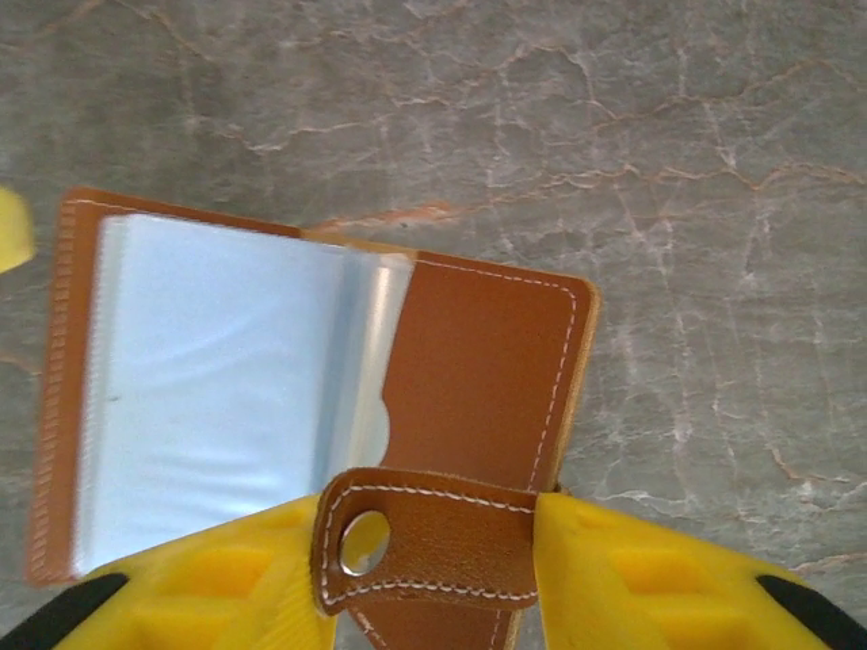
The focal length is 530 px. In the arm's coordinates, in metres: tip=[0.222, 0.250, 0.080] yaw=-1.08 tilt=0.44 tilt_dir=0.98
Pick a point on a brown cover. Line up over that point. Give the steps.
Brown cover: at (492, 341)
Going straight down, the gripper lands at: (441, 519)
Offset right in the picture ≈ 0.003 m
Offset up in the picture ≈ 0.027 m
Picture right, in the arm's axes = (cos(yaw), sin(yaw)) = (cos(-1.08), sin(-1.08)) = (0.471, -0.882)
Picture up, in the arm's axes = (-sin(yaw), cos(yaw)) = (0.882, 0.471)
Move = offset right × picture right + offset up × picture up = 0.003 × (0.471, -0.882) + 0.027 × (0.882, 0.471) = (0.025, 0.010) m
Goal = tip + move = (0.222, 0.250) + (0.025, 0.010) = (0.247, 0.260) m
Length of the move = √(0.025² + 0.010²) = 0.027 m
Lined up before the move (within 0.02 m)? 0.027 ≥ 0.02, so no
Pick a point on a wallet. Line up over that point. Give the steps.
Wallet: at (236, 359)
Going straight down, the gripper lands at: (441, 519)
Offset right in the picture ≈ -0.063 m
Offset up in the picture ≈ 0.022 m
Picture right, in the arm's axes = (cos(yaw), sin(yaw)) = (cos(-1.08), sin(-1.08)) = (0.471, -0.882)
Picture up, in the arm's axes = (-sin(yaw), cos(yaw)) = (0.882, 0.471)
Move = offset right × picture right + offset up × picture up = -0.063 × (0.471, -0.882) + 0.022 × (0.882, 0.471) = (-0.010, 0.066) m
Goal = tip + move = (0.222, 0.250) + (-0.010, 0.066) = (0.212, 0.316) m
Length of the move = √((-0.010)² + 0.066²) = 0.067 m
Lined up before the move (within 0.02 m)? 0.067 ≥ 0.02, so no
